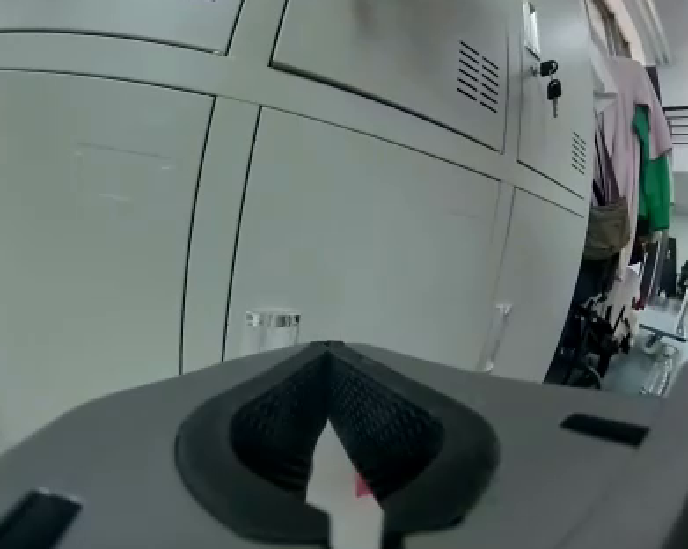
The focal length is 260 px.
d_depth(the point at (431,220), the point at (148,127)): 4.4 inches
depth reading for the point at (477,321): 12.2 inches
the point at (247,324) camera range: 7.6 inches
the point at (176,129) camera depth: 5.2 inches
